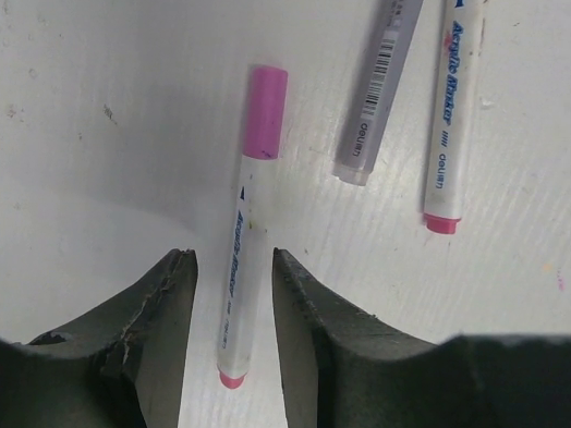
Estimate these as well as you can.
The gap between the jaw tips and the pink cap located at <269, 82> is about 6 cm.
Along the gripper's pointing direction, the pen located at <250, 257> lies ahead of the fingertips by 1 cm.
